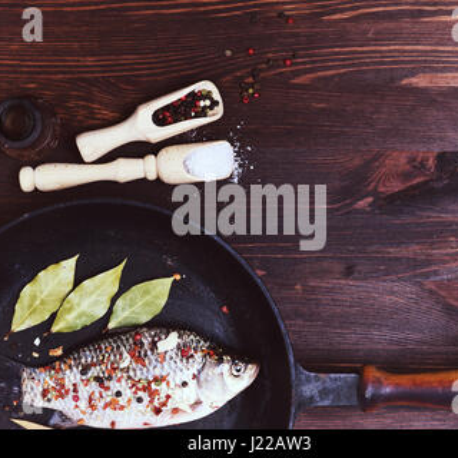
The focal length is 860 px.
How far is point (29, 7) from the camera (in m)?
0.627
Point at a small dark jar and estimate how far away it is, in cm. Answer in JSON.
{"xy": [26, 128], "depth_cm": 59.6}
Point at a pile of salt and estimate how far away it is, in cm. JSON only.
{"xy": [211, 161], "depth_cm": 61.1}
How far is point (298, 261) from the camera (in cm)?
62.9
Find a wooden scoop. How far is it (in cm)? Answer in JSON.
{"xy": [128, 169], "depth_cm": 60.4}
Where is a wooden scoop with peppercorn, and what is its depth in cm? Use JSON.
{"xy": [156, 120], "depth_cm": 61.6}
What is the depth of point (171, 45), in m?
0.630
